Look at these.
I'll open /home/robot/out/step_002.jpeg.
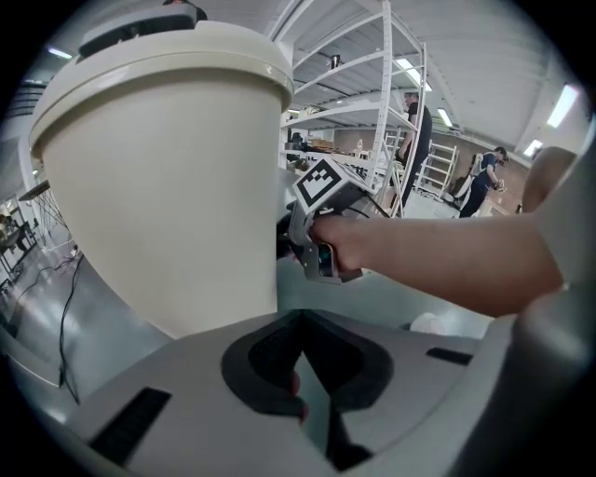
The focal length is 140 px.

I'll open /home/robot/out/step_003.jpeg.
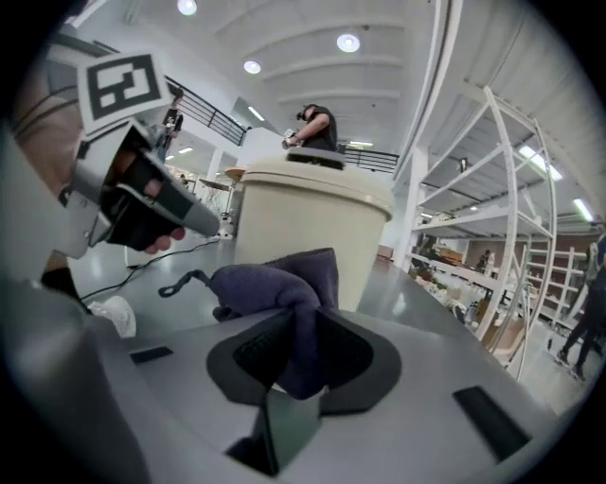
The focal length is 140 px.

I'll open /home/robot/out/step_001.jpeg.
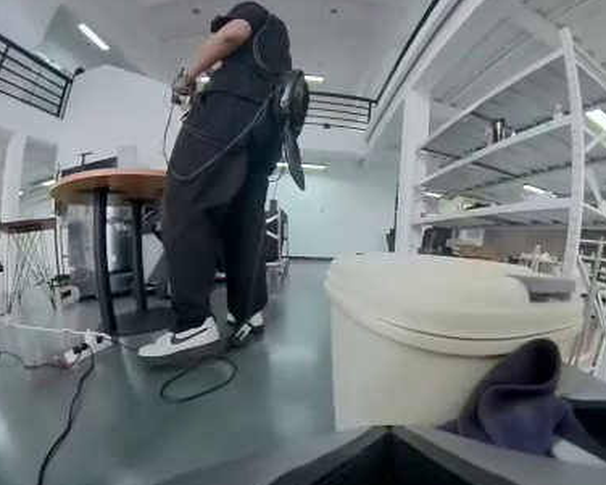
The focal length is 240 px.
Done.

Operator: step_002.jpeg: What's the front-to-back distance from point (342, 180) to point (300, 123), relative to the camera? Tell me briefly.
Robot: With point (342, 180) set to zero depth, point (300, 123) sits at 141.9 centimeters.
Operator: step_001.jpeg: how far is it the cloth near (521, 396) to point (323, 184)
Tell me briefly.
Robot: The cloth near (521, 396) and point (323, 184) sit about 611.0 centimeters from each other.
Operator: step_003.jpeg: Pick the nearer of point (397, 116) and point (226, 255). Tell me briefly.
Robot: Of point (397, 116) and point (226, 255), the lower depth value goes to point (226, 255).
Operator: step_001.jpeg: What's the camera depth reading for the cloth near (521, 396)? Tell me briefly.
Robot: Relative to the camera, the cloth near (521, 396) sits at a depth of 7.5 centimeters.
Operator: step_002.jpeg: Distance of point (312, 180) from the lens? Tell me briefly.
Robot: Point (312, 180) is at a depth of 17.1 centimeters.
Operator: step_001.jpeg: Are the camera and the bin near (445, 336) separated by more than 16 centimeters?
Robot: nope
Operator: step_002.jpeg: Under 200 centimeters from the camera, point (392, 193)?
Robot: yep
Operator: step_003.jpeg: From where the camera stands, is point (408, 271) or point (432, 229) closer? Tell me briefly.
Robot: Out of point (408, 271) and point (432, 229), closest to the camera is point (432, 229).
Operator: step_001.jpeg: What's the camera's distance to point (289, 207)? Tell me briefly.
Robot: Relative to the camera, point (289, 207) sits at a depth of 602.2 centimeters.
